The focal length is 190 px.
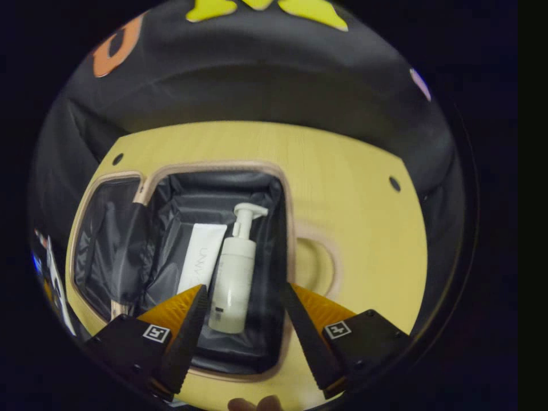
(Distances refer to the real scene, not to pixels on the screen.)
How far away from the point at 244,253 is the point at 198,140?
35.3 centimetres

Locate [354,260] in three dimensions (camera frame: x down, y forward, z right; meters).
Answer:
(0.109, 0.286, 0.149)

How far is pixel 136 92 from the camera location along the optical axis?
8.74 inches

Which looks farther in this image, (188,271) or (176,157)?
(176,157)

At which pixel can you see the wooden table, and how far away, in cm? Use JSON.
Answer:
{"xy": [352, 216], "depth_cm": 33.6}

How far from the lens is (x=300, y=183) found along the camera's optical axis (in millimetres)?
372

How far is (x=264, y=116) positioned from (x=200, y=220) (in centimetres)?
38.4

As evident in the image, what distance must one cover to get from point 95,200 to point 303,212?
455mm

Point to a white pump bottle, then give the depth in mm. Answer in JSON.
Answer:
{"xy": [234, 274], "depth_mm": 190}

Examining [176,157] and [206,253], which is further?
[176,157]

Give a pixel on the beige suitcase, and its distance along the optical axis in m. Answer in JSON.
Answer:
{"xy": [218, 169], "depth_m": 0.261}

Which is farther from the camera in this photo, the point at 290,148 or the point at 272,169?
the point at 290,148

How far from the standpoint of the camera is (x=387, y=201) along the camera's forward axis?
36.4 cm

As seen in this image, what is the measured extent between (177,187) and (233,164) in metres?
0.107

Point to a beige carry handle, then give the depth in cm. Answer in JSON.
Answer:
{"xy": [315, 268], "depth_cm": 27.5}

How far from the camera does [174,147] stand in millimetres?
377

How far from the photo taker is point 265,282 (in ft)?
0.744

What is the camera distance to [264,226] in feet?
0.891

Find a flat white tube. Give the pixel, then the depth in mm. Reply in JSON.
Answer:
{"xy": [202, 262], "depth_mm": 210}

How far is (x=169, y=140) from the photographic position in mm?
393

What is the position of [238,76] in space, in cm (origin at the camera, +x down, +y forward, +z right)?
(-33.0, 29.8, -6.2)

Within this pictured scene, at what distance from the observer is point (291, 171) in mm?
386
